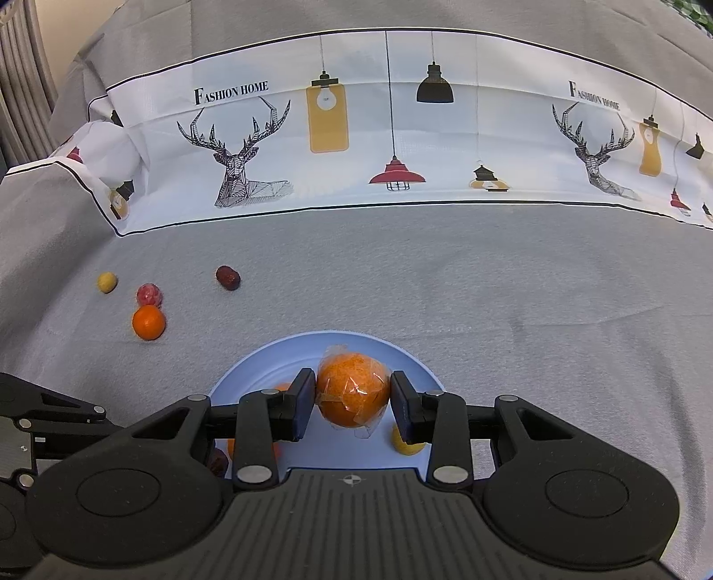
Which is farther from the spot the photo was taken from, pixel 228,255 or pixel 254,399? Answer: pixel 228,255
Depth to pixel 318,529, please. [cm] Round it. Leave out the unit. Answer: 4
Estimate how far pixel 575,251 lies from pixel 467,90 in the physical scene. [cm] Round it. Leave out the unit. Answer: 28
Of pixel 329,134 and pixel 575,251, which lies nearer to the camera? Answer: pixel 575,251
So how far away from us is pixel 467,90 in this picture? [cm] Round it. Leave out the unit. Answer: 41
